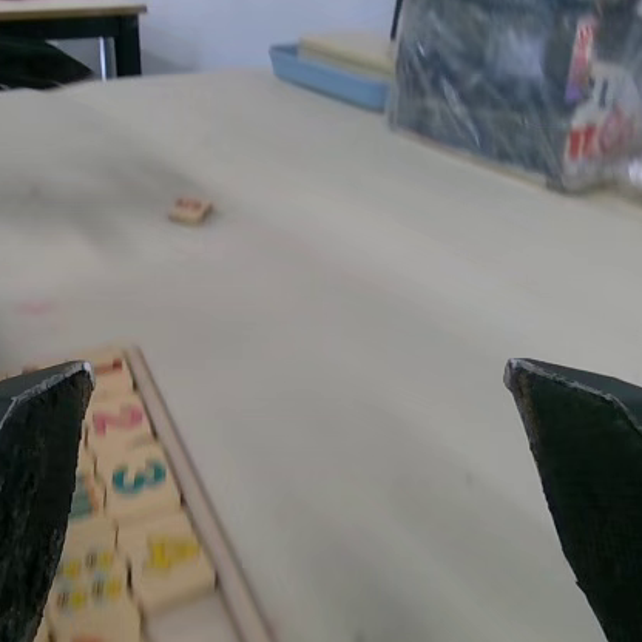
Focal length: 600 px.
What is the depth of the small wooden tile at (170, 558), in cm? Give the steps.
True size: about 2.5 cm
Opposite edges: (132, 571), (202, 548)
Apparent size = sqrt((202 - 132)^2 + (571 - 548)^2) = 74 px
Depth = focal length * true size / apparent size = 600 * 2.5 / 74 = 20.3 cm
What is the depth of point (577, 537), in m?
0.08
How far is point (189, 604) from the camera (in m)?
0.20
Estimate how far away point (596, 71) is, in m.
0.47
